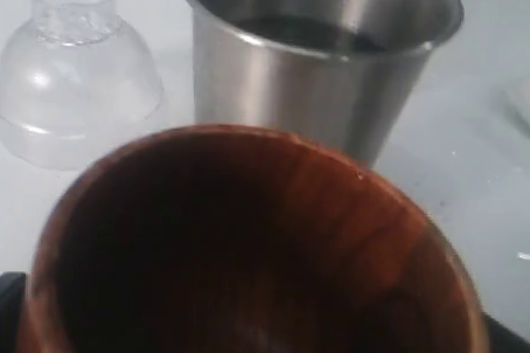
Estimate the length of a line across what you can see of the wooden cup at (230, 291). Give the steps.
Physical size ≈ 6.6 cm
Edge pixels: (26, 291), (474, 291)
Apparent size = 474 − 26 = 448 px
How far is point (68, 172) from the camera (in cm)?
28.4
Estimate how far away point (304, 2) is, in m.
0.223
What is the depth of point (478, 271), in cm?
25.2
